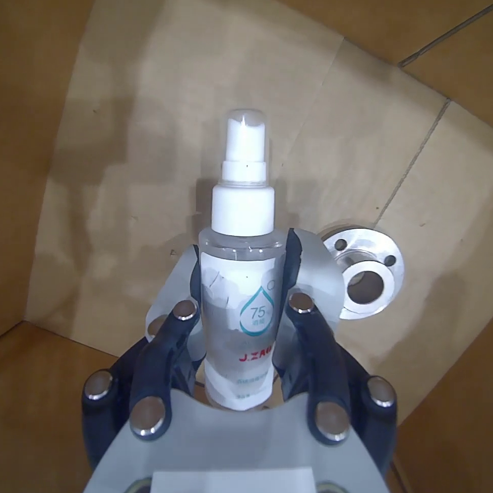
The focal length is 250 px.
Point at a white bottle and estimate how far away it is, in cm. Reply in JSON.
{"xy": [242, 249], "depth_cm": 9.4}
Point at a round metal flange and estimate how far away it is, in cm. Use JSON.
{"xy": [368, 259], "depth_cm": 13.0}
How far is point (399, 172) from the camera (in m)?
0.127
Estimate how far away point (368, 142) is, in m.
0.122
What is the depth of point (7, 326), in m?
0.142
